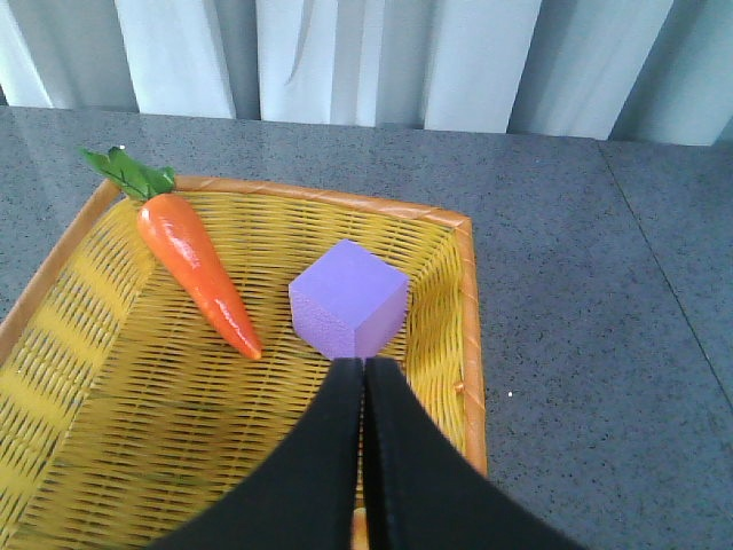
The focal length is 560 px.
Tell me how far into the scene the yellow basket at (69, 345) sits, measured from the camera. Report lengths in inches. 14.6 in
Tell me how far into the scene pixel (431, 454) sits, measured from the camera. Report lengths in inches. 3.0 in
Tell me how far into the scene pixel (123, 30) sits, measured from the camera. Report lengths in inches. 21.7 in
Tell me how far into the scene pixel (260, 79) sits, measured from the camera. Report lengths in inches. 23.4 in
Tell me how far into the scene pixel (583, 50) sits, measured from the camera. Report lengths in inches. 22.7 in
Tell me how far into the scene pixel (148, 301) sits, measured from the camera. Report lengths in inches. 17.1 in
